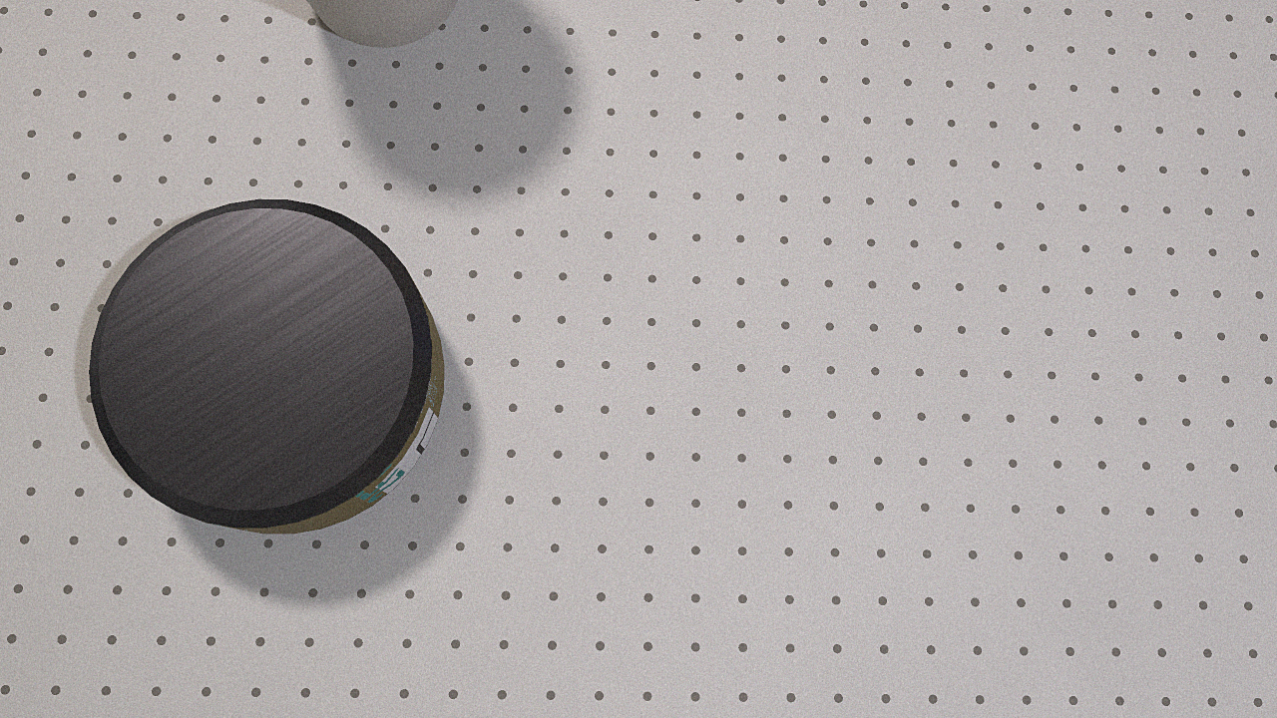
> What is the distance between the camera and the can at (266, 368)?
27.6 centimetres
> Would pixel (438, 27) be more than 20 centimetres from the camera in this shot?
yes
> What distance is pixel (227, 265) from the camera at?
28.1 centimetres
